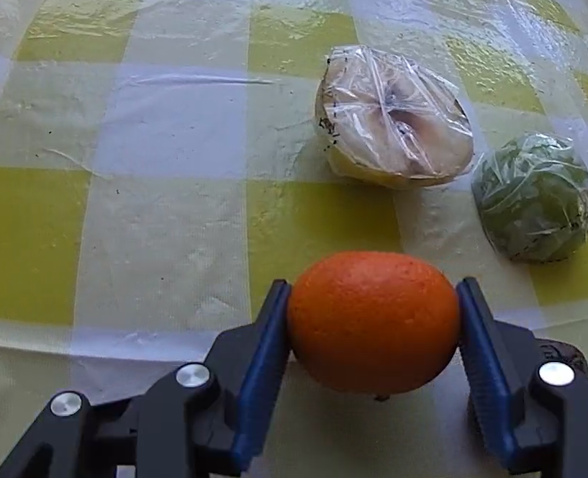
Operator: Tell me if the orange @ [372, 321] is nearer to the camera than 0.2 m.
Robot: yes
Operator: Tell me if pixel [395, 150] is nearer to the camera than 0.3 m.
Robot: yes
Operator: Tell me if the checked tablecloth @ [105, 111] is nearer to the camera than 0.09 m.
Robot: no
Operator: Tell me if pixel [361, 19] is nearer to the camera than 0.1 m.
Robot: no
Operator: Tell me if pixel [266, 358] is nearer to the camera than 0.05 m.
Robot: no
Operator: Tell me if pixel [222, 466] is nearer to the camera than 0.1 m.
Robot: yes
